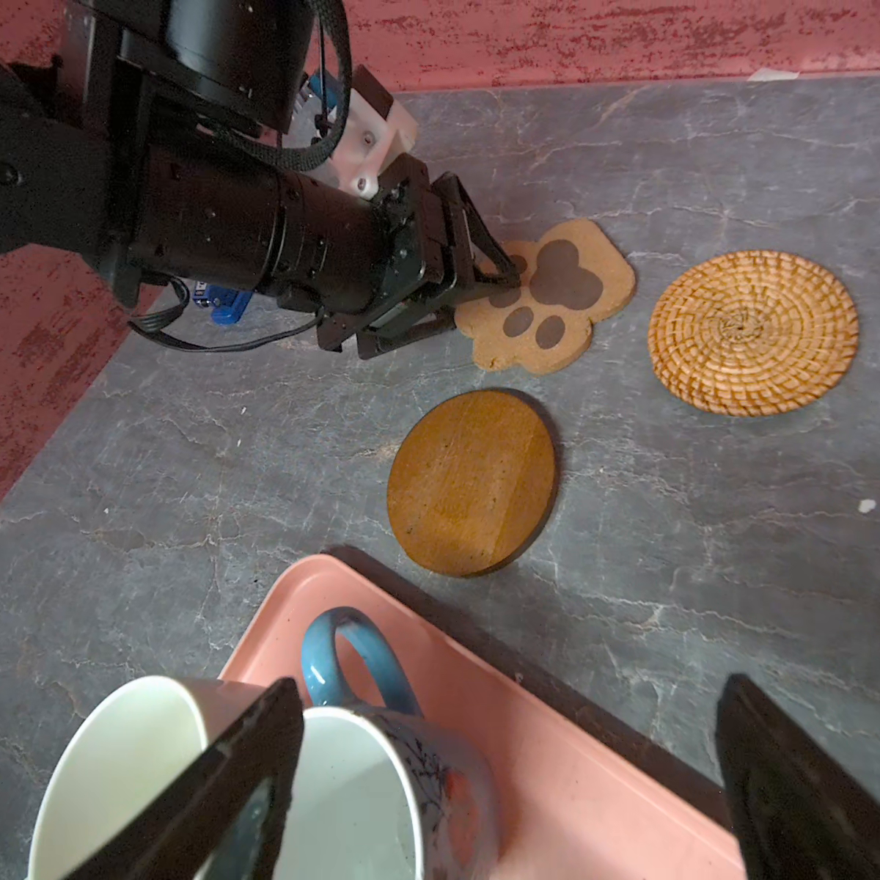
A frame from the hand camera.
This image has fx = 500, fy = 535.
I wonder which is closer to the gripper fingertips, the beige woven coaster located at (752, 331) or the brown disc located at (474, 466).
The brown disc
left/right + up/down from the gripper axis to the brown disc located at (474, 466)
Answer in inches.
Left 0.5 in and down 2.6 in
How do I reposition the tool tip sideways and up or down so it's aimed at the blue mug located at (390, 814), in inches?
Left 2.0 in and down 7.0 in
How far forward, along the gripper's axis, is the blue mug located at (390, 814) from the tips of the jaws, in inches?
Approx. 2.9 in
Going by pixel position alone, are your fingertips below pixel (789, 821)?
No
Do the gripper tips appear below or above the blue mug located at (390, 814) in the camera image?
Above
